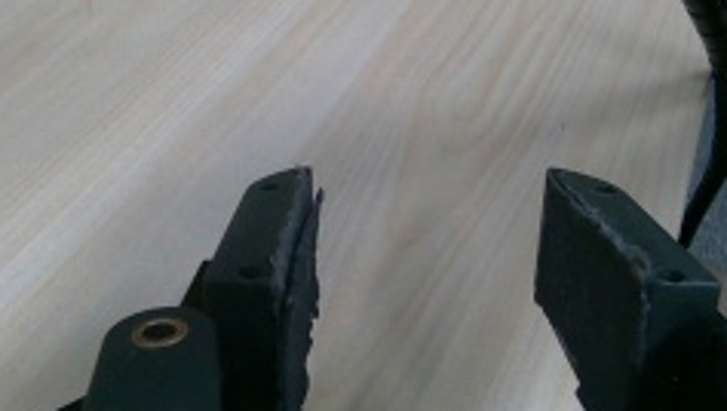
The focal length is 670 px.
Input: How far is the point at 7,366 away from the point at 145,210 in cm?
Output: 4.8 centimetres.
Input: When you look at this picture and think about how far things are from the camera, which would you say is nearer, the point at 145,210 or the point at 305,219?
Output: The point at 305,219.
Input: depth from camera for the point at 10,96
(in cm)
Output: 18.8 centimetres.
Input: What depth would a depth sensor at the camera report for the point at 378,151 in cm?
Output: 19.3 centimetres.
